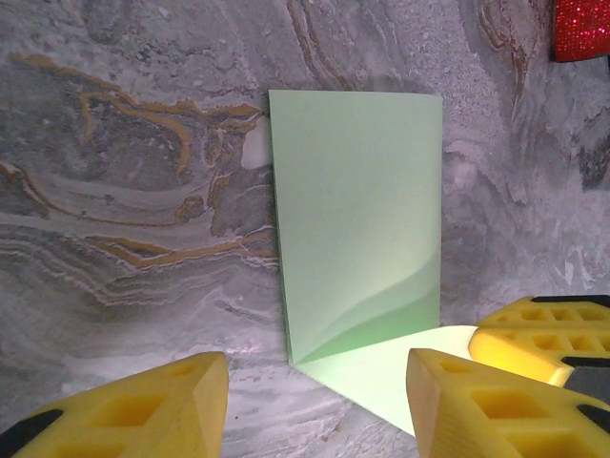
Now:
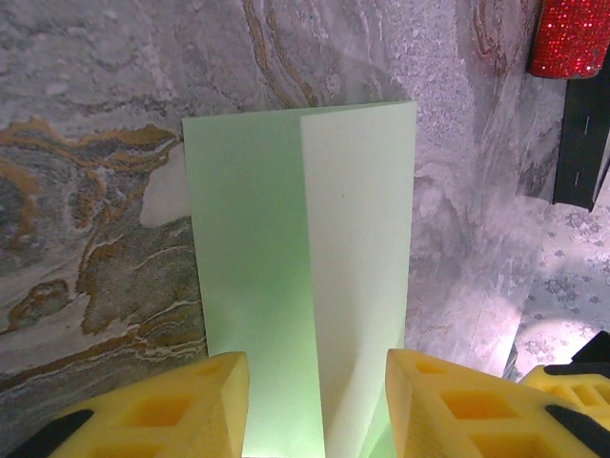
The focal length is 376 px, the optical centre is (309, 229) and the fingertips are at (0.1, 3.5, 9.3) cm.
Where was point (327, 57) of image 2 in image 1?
[355, 58]
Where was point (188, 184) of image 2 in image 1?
[268, 142]
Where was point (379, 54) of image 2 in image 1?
[396, 54]
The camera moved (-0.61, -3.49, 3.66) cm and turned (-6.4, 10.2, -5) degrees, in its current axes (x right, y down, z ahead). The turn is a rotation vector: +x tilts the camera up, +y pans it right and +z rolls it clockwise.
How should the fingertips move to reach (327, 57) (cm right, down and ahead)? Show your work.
Same point in image 1: (355, 58)
Lens distortion: small
With the camera's turn undone = (355, 58) rotated by (6.4, -10.2, 5) degrees = (306, 8)
Disparity in y = 8 - 57 = -49 px
Pixels from centre = 8 - 229 = -221 px
Depth = (focal length * move down - pixels from centre * move ahead) / disparity = (376 * (-3.49) - (-221) * 3.66) / (-49) = (-1312.24 - (-808.86)) / (-49) = -503.38 / (-49) = 10.3 cm
Right of the camera = (x - centre x) * depth / focal length = (327 - 309) * 10.3 / 376 = 0.5 cm
Down from the camera = (y - centre y) * depth / focal length = (57 - 229) * 10.3 / 376 = -4.7 cm
Offset = (right, down, depth) - fingertips = (0.5, -4.7, 10.3) - (0.1, 3.5, 9.3) = (0.4, -8.2, 1.0) cm
Between the fingers? no
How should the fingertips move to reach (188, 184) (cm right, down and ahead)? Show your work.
Same point in image 1: (268, 142)
Lens distortion: small
With the camera's turn undone = (268, 142) rotated by (6.4, -10.2, 5) degrees = (206, 86)
Disparity in y = 86 - 184 = -98 px
Pixels from centre = 86 - 229 = -143 px
Depth = (focal length * move down - pixels from centre * move ahead) / disparity = (376 * (-3.49) - (-143) * 3.66) / (-98) = (-1312.24 - (-523.38)) / (-98) = -788.86 / (-98) = 8.0 cm
Right of the camera = (x - centre x) * depth / focal length = (188 - 309) * 8.0 / 376 = -2.6 cm
Down from the camera = (y - centre y) * depth / focal length = (184 - 229) * 8.0 / 376 = -1.0 cm
Offset = (right, down, depth) - fingertips = (-2.6, -1.0, 8.0) - (0.1, 3.5, 9.3) = (-2.7, -4.5, -1.3) cm
Between the fingers? no
